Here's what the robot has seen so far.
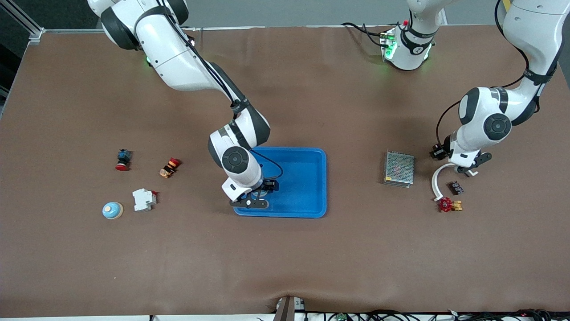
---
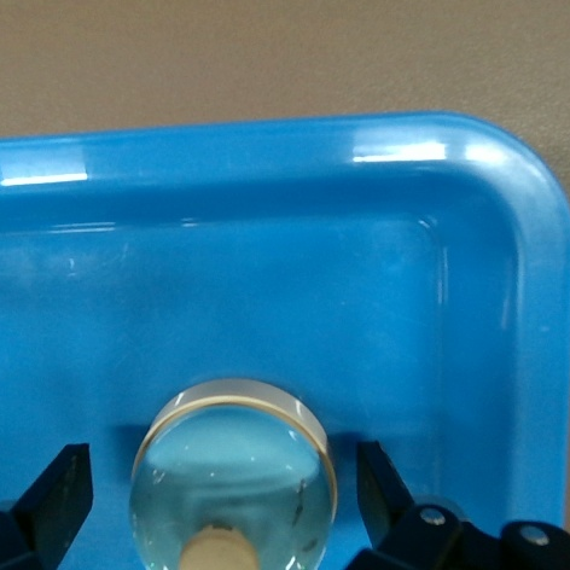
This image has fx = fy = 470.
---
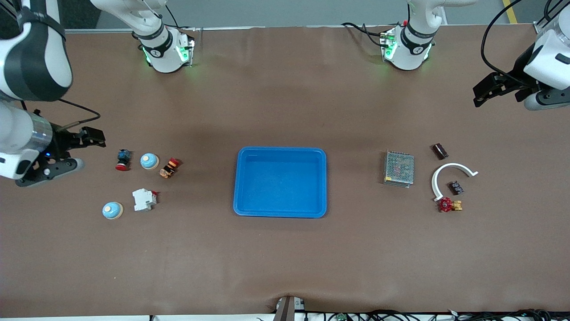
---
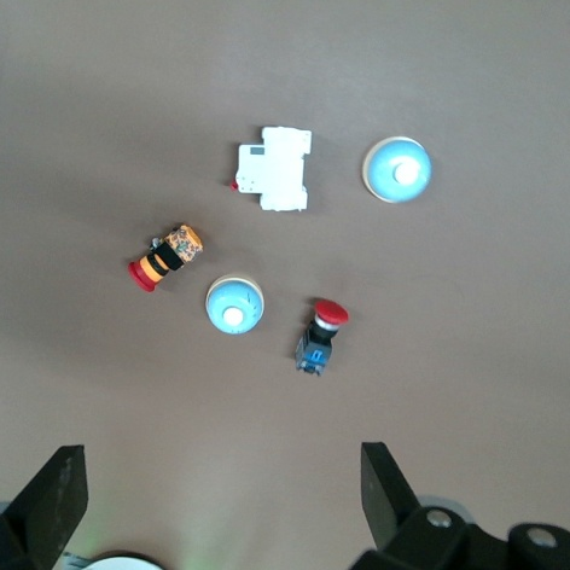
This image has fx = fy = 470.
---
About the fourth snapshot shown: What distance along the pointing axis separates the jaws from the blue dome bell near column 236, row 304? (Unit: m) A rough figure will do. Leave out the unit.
0.32
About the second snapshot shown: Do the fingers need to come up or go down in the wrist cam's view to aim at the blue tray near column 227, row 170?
up
